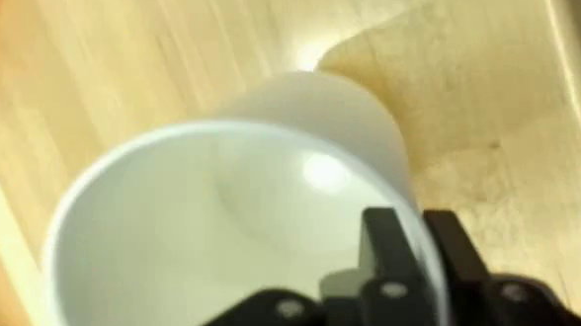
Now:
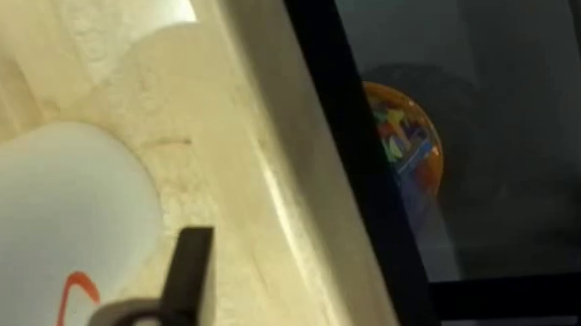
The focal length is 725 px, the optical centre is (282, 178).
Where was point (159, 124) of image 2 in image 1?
[458, 130]
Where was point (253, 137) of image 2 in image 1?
[576, 142]
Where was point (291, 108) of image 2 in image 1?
out of view
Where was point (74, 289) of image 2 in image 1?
hidden
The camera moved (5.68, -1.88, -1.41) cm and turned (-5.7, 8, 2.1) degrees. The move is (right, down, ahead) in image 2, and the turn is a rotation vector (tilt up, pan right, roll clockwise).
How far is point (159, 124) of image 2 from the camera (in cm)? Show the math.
In image 1: (458, 130)
Lens distortion: small
Corrected for the turn = (458, 130) rotated by (5.7, -8, -2.1) degrees = (352, 54)
Parallax in x = 352 - 159 = 193 px
Pixels from centre = 352 - 282 = 70 px
Depth = (focal length × move right - pixels from centre × move ahead) / parallax = (725 × 5.68 - 70 × (-1.41)) / 193 = (4118 - (-98.7)) / 193 = 4216.7 / 193 = 21.8 cm
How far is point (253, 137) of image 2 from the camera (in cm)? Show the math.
In image 1: (576, 142)
Lens distortion: small
Corrected for the turn = (576, 142) rotated by (5.7, -8, -2.1) degrees = (463, 64)
Parallax in x = 463 - 253 = 210 px
Pixels from centre = 463 - 282 = 181 px
Depth = (focal length × move right - pixels from centre × move ahead) / parallax = (725 × 5.68 - 181 × (-1.41)) / 210 = (4118 - (-255.21)) / 210 = 4373.21 / 210 = 20.8 cm
